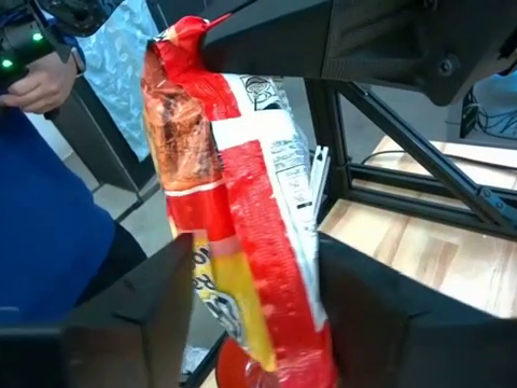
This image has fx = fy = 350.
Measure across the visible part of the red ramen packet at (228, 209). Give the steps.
True size ~ 4.2 cm
Endpoints: (171, 225), (310, 188)
Size in pixels = sqrt((310 - 171)**2 + (225 - 188)**2) = 144 px
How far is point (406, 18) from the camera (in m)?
0.100
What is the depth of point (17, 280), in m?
0.583
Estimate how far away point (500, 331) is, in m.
0.044
